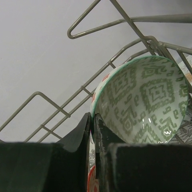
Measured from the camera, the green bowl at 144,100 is 20 centimeters away.
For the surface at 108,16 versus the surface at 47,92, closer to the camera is the surface at 108,16.
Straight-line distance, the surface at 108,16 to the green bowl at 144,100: 23 centimeters.
